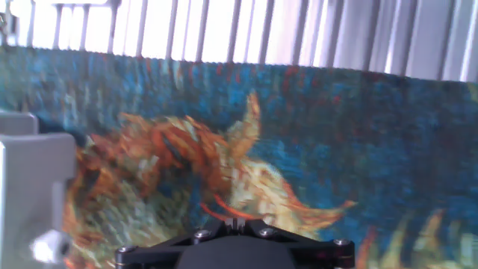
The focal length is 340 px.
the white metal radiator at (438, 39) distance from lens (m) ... 0.378
